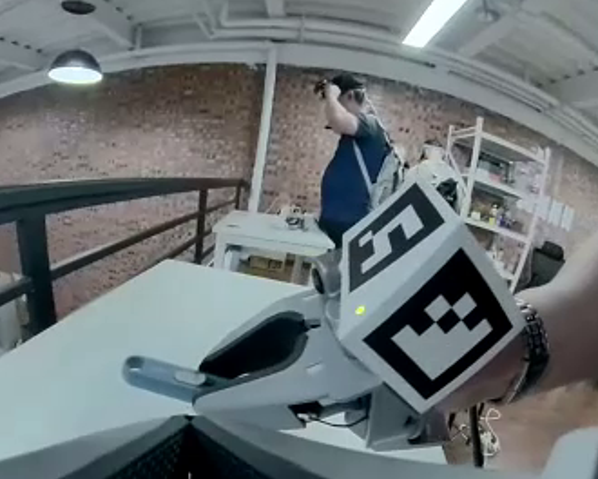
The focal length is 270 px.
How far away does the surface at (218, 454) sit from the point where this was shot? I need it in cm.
Around 7.1 centimetres
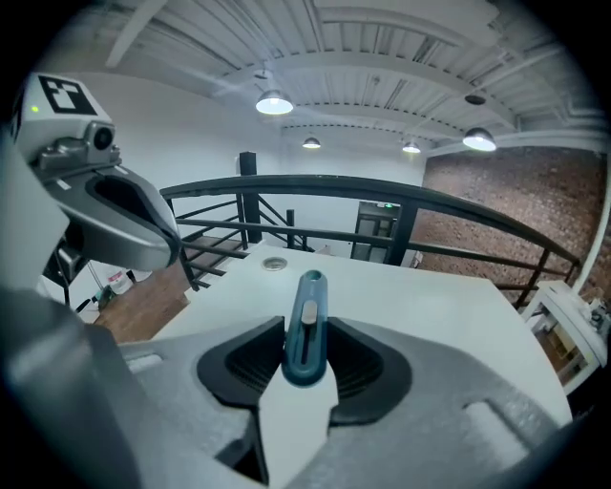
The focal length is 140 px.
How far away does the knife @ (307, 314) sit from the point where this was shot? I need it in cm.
Around 10.4 centimetres
